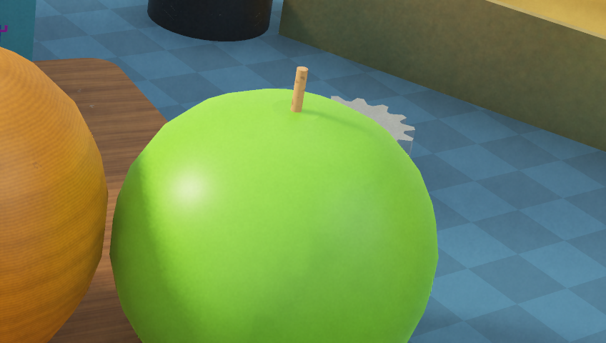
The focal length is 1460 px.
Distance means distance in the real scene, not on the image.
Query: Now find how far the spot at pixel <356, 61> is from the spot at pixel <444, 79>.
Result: Approximately 36 mm.
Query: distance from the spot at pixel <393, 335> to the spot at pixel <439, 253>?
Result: Approximately 105 mm.
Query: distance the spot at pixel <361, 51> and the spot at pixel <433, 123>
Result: Approximately 51 mm.
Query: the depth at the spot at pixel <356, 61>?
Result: Approximately 546 mm.
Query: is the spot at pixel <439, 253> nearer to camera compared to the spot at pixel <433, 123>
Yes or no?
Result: Yes.
